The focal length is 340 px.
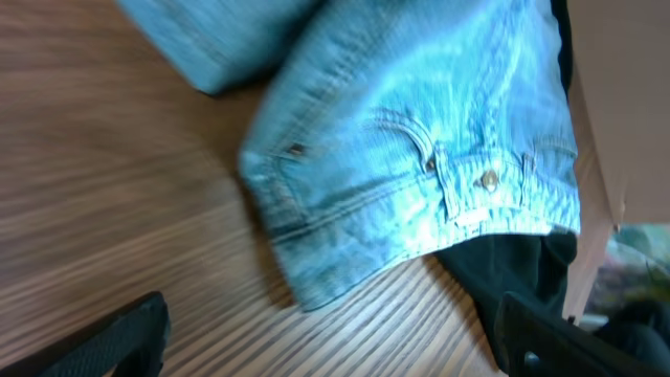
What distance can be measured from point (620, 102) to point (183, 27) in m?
0.673

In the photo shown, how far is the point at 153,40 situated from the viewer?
0.461 ft

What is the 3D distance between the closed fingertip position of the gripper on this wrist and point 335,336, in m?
0.101

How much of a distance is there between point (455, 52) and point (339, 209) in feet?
0.426

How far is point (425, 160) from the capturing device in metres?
0.214

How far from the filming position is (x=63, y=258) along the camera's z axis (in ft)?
0.372

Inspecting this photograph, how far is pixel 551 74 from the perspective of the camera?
34.5 centimetres

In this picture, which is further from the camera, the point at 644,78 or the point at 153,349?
the point at 644,78

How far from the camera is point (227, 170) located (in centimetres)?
15.6

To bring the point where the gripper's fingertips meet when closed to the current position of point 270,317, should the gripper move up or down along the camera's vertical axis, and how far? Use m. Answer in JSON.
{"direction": "down", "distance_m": 0.027}

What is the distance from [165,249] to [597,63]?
683 millimetres

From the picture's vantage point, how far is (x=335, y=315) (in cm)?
18.7

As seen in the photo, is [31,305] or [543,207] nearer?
[31,305]

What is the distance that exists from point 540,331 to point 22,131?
6.36 inches

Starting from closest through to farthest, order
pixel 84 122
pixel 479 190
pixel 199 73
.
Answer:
1. pixel 84 122
2. pixel 199 73
3. pixel 479 190

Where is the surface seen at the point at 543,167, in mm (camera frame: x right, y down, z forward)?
(204, -22, 332)

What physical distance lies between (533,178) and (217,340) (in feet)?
0.971

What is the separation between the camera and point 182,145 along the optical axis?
0.144 meters

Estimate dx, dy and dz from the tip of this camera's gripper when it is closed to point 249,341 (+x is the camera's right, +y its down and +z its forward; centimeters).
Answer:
(-3.8, 3.5, 5.8)

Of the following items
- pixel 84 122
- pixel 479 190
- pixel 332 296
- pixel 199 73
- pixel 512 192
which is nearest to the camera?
pixel 84 122

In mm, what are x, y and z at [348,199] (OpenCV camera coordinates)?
(6, 5, 182)

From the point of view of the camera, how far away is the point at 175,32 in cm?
14.2

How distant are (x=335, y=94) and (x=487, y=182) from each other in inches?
6.01

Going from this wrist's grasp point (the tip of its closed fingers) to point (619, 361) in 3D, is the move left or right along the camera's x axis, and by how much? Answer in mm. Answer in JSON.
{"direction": "right", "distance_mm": 51}

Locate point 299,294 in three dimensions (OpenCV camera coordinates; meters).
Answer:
(-0.018, 0.052, 0.167)

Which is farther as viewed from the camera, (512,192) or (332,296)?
(512,192)

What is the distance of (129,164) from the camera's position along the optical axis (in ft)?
0.426
